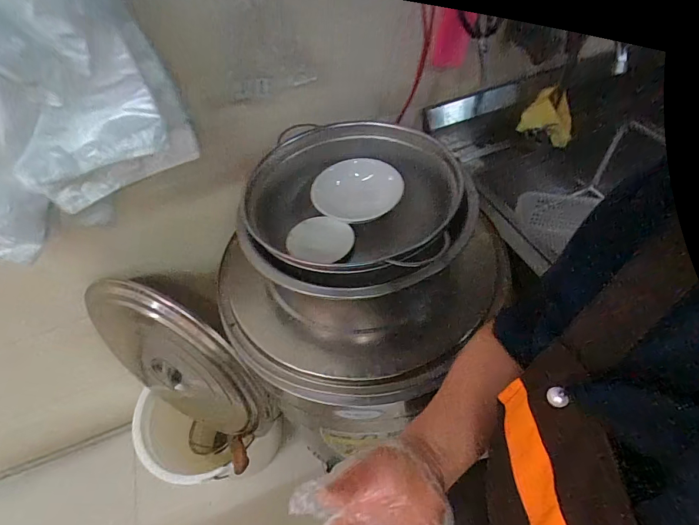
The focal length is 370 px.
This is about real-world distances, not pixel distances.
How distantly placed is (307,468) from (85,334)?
0.813 m

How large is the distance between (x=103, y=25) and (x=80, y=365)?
1.022 metres

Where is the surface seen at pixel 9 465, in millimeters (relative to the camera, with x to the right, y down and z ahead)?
(-1201, 716, 1295)

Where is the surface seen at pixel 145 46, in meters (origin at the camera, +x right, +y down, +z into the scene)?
(-0.285, -0.301, 0.511)

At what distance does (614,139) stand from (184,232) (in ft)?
3.814

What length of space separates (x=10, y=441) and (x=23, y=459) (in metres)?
0.105

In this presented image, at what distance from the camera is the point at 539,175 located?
0.953 m

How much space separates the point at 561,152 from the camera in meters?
0.947

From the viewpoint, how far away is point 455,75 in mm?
816

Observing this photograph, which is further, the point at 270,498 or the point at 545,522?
the point at 270,498

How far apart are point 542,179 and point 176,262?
3.297 ft

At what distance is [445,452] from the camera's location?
0.344 m

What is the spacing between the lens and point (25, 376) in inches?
42.25

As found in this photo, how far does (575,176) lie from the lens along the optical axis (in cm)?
100.7

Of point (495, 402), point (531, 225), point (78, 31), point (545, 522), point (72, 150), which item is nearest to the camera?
point (545, 522)

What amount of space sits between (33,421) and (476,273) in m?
1.486

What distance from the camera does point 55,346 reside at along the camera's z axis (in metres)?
1.029

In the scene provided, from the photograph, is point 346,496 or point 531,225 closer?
point 346,496

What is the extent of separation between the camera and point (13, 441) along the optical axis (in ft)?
4.100

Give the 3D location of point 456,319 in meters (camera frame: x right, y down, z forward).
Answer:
(0.176, 0.095, 0.604)

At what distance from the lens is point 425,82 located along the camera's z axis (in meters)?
0.744

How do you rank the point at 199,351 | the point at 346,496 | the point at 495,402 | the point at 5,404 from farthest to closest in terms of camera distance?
the point at 5,404, the point at 199,351, the point at 495,402, the point at 346,496
